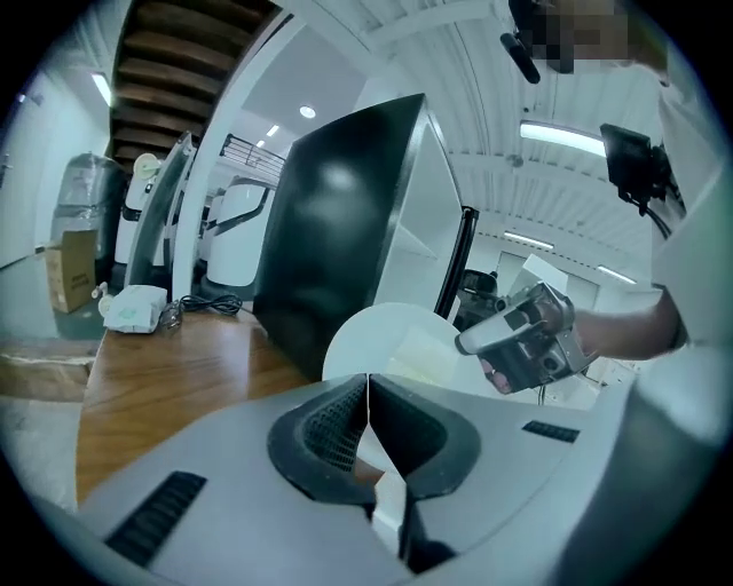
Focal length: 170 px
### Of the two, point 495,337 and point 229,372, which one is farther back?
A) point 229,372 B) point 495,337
A)

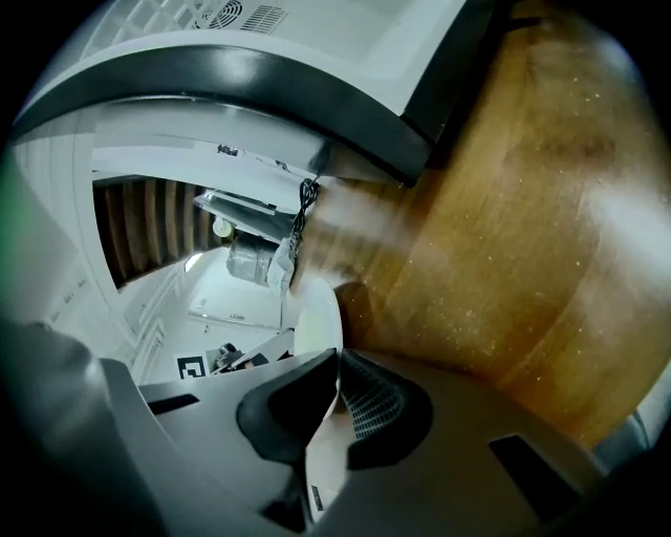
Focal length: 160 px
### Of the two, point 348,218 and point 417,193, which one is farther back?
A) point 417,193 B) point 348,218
B)

